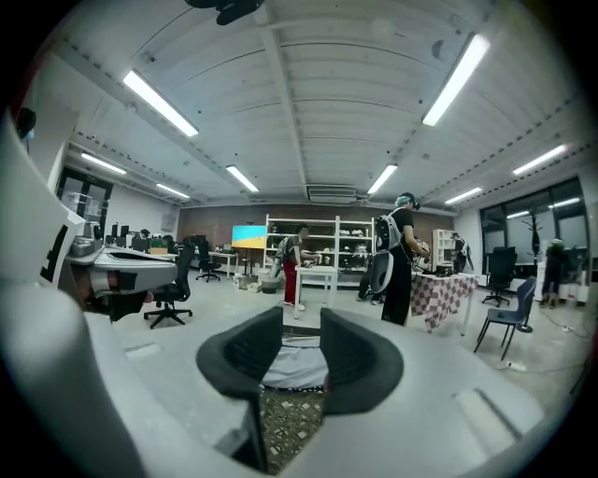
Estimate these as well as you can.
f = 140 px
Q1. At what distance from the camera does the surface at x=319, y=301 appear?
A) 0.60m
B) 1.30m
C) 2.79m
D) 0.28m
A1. C

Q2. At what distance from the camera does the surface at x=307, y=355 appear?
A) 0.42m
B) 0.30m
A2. A

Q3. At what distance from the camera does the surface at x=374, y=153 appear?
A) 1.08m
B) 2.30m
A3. B

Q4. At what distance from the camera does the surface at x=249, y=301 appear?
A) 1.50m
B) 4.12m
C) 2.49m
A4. C

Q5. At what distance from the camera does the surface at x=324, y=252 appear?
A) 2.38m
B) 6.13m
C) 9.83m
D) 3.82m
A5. D

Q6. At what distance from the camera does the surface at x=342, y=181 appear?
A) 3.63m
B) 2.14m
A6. A

